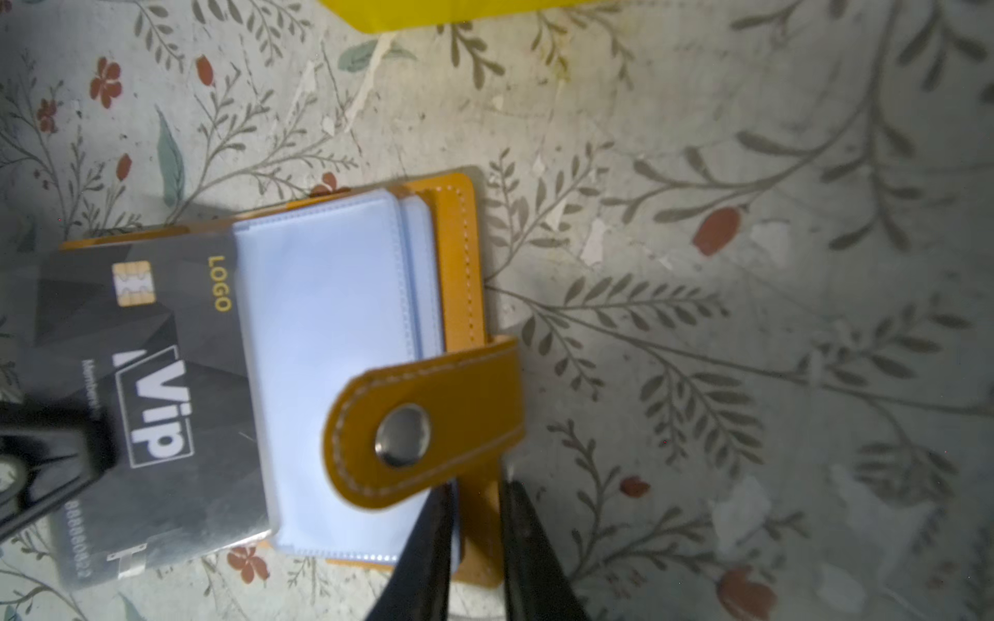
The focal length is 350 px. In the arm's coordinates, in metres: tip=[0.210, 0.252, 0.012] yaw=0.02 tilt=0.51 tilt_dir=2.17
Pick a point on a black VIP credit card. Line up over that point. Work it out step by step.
Black VIP credit card: pixel (145, 397)
Spot straight below the gripper: (477, 499)
Offset right in the image ≈ -0.092 m
Offset up in the image ≈ 0.026 m
Image right, in the arm's axes = (cos(yaw), sin(yaw)) = (cos(0.02), sin(0.02)) = (1.000, 0.020)
Image up, in the arm's axes = (-sin(yaw), cos(yaw)) = (-0.020, 1.000)
Move = offset right × image right + offset up × image up = -0.092 × (1.000, 0.020) + 0.026 × (-0.020, 1.000) = (-0.093, 0.024) m
Goal = tip + move = (0.210, 0.252) + (-0.093, 0.024) = (0.117, 0.276) m
Length of the move = √((-0.093)² + 0.024²) = 0.096 m
Lined up to begin with (within 0.02 m)? 0.096 ≥ 0.02, so no
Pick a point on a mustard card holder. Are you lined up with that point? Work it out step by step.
Mustard card holder: pixel (457, 257)
Spot straight below the gripper: (477, 499)
Offset right in the image ≈ -0.004 m
Offset up in the image ≈ 0.062 m
Image right, in the arm's axes = (cos(yaw), sin(yaw)) = (cos(0.02), sin(0.02)) = (1.000, 0.020)
Image up, in the arm's axes = (-sin(yaw), cos(yaw)) = (-0.020, 1.000)
Move = offset right × image right + offset up × image up = -0.004 × (1.000, 0.020) + 0.062 × (-0.020, 1.000) = (-0.005, 0.062) m
Goal = tip + move = (0.210, 0.252) + (-0.005, 0.062) = (0.205, 0.314) m
Length of the move = √((-0.005)² + 0.062²) = 0.062 m
Lined up (within 0.02 m)? 0.062 ≥ 0.02, so no
